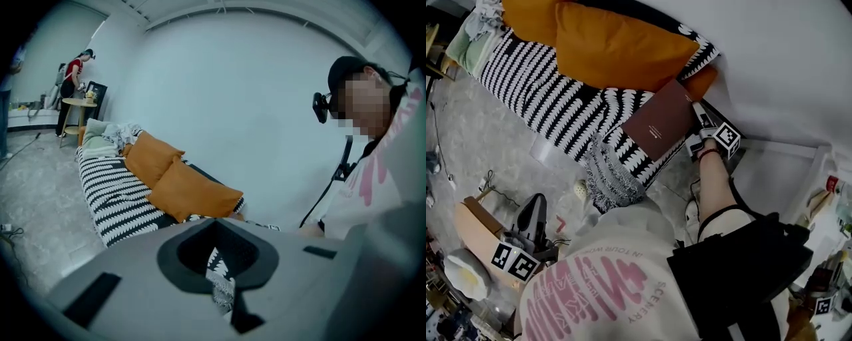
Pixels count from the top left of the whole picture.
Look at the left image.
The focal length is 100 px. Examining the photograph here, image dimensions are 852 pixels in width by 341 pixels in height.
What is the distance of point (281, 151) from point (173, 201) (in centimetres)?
69.8

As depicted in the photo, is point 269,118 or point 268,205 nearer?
point 269,118

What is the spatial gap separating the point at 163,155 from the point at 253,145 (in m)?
0.596

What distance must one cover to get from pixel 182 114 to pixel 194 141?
0.854 ft

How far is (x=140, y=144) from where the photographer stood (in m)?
0.673

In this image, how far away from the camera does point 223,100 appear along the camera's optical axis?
628 mm

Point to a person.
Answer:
(71,79)

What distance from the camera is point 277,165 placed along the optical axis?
1.905 ft

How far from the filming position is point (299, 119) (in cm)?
48.7

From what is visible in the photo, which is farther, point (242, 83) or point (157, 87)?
point (157, 87)

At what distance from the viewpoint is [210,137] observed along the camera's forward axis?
69.7cm

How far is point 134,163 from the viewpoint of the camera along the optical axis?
64.5 centimetres

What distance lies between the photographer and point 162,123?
0.823m

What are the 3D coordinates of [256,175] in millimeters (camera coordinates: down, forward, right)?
(35, 633, 279)

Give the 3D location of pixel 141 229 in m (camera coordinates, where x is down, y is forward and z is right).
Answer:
(0.280, 0.374, -0.342)

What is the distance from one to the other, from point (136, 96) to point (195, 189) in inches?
57.21

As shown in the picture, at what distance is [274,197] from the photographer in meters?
0.611

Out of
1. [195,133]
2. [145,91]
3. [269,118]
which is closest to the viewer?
[269,118]
